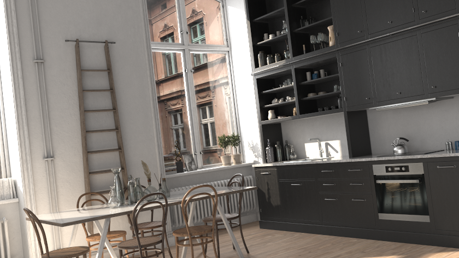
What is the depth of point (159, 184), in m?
5.291
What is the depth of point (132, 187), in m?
5.101
